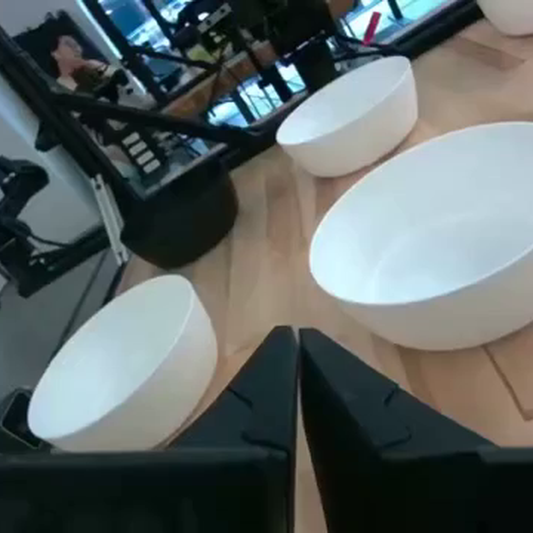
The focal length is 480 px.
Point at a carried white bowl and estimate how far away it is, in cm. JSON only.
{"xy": [350, 123], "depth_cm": 44.9}
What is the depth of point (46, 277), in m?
0.86
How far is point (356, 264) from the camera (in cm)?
32.9
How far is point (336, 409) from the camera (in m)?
0.08
